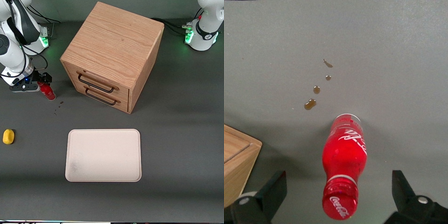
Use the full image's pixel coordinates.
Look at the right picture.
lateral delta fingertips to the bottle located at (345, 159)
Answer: 7mm right.
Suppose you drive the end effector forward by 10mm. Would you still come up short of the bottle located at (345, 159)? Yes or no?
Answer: Yes.
